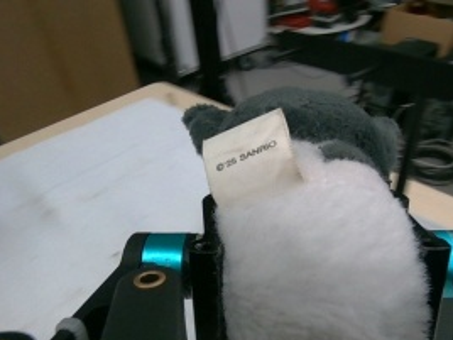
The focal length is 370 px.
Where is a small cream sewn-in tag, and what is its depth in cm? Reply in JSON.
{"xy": [249, 161], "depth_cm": 8.3}
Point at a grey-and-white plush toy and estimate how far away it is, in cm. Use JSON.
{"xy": [327, 313], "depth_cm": 6.8}
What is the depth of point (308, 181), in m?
0.079
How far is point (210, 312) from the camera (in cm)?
8.3
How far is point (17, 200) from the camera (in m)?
0.460
